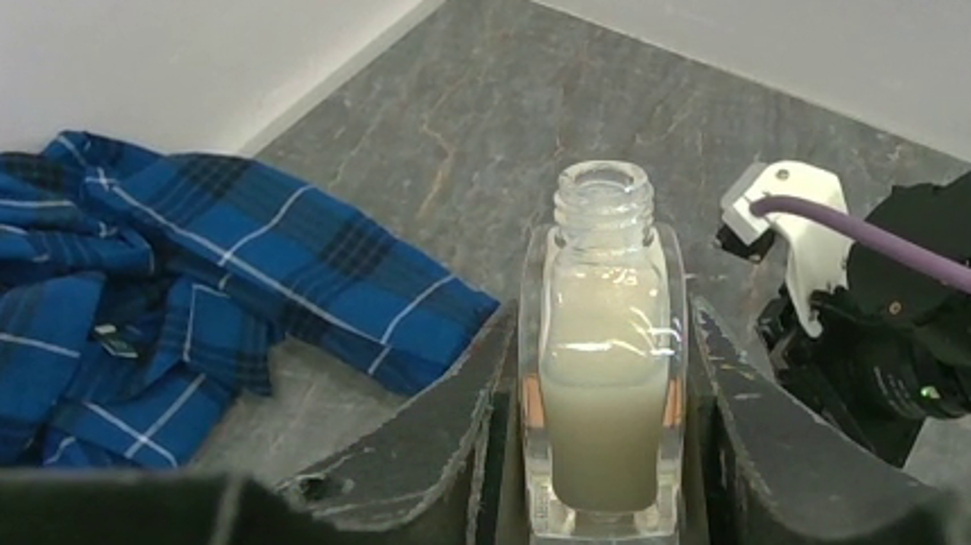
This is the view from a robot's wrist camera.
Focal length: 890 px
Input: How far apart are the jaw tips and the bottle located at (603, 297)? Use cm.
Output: 4.3 cm
